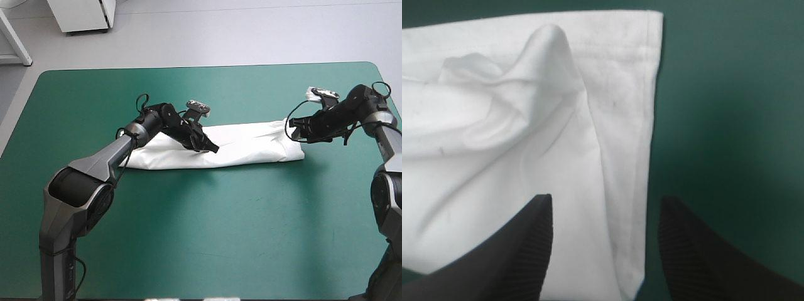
horizontal and vertical end effector correction for the teal-green cover at 728,126: Right by 5.8cm / up by 2.6cm
distance from camera to the teal-green cover at 728,126: 14.7cm
